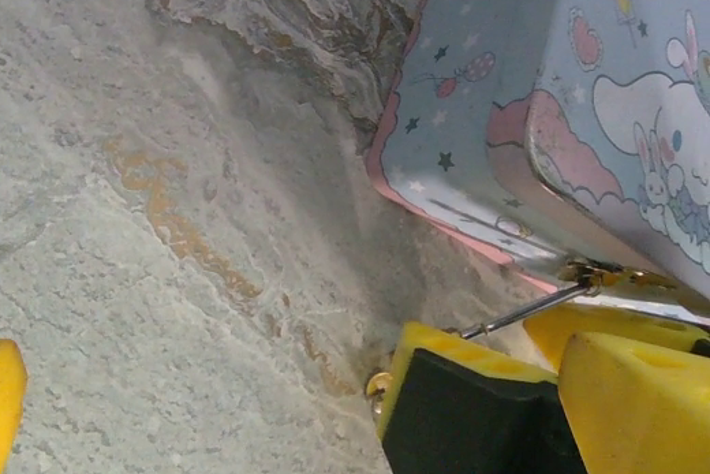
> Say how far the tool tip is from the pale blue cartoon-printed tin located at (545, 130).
About 10.1cm
